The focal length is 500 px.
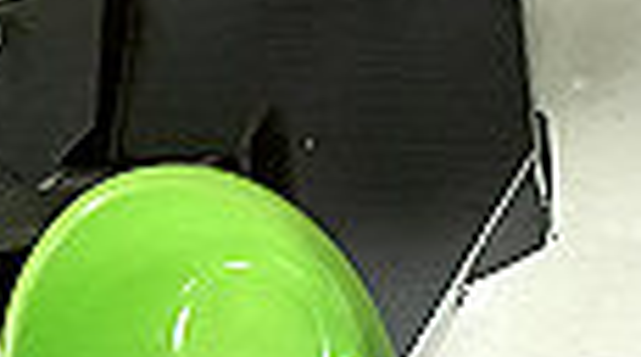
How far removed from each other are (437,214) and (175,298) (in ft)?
0.882

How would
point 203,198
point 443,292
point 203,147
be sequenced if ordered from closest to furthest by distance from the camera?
1. point 203,198
2. point 443,292
3. point 203,147

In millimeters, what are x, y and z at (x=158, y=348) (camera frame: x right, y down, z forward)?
(-55, 57, 168)

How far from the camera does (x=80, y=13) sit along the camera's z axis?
54.8 centimetres

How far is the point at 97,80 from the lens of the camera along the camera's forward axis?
1.728ft

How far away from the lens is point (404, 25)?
42.7cm

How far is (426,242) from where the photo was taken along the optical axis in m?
0.398

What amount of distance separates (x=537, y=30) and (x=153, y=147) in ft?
1.368

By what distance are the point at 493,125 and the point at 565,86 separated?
0.167 m

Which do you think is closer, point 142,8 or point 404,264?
point 404,264

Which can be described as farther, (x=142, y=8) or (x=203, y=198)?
(x=142, y=8)

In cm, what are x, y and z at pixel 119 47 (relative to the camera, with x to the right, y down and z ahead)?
(-22.9, -15.0, 55.7)

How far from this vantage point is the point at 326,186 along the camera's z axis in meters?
0.426

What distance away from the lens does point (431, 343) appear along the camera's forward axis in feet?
1.410

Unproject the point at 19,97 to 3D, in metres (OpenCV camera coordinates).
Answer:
(-0.350, -0.094, 0.562)

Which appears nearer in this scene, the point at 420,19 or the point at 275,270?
the point at 275,270

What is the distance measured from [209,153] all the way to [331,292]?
0.373m

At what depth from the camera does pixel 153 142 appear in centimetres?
52.7

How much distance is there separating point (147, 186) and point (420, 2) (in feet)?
1.133

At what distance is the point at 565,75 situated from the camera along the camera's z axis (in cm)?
51.6

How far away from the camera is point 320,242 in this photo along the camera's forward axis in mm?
144

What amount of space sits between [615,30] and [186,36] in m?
0.434

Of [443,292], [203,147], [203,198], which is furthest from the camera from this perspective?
[203,147]
